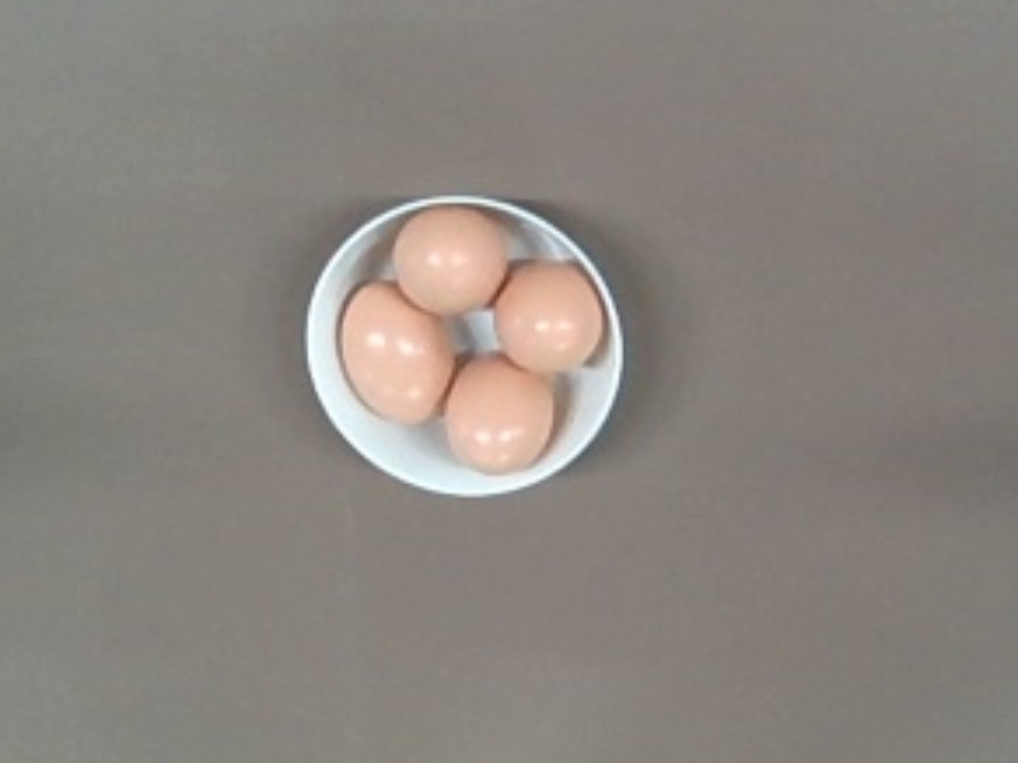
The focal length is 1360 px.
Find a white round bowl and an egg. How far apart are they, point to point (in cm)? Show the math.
White round bowl: pixel (411, 453), depth ≈ 53.5 cm
Egg: pixel (393, 348), depth ≈ 51.2 cm
Offset across the image ≈ 4.1 cm
Depth offset = 53.5 - 51.2 = 2.3 cm
Straight-line distance = √(offset across the image² + depth offset²) = √(4.1² + 2.3²) = 4.7 cm
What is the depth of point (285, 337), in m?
0.557
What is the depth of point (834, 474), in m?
0.575
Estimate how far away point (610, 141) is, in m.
0.525
